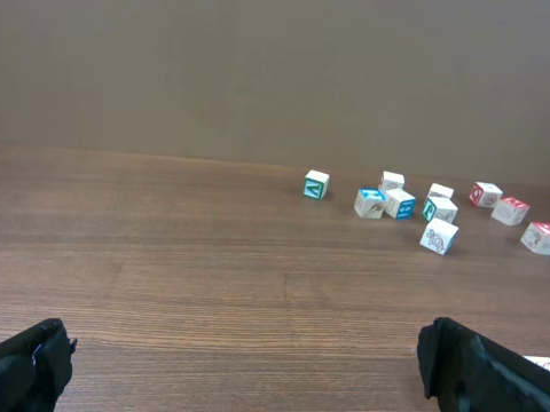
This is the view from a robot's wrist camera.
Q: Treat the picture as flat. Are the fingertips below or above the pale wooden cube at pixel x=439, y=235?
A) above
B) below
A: B) below
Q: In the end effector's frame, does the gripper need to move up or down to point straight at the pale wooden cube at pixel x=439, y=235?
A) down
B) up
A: A) down
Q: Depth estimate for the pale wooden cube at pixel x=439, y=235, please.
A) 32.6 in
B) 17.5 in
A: B) 17.5 in
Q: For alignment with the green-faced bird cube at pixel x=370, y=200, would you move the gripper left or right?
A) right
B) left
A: A) right
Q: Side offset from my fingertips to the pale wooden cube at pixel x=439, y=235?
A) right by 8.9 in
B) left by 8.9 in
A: A) right by 8.9 in
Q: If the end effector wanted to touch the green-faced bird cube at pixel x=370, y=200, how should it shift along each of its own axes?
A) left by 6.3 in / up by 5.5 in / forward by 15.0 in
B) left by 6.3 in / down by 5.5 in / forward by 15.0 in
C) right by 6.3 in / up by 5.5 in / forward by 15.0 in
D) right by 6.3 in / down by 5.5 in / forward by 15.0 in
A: D) right by 6.3 in / down by 5.5 in / forward by 15.0 in
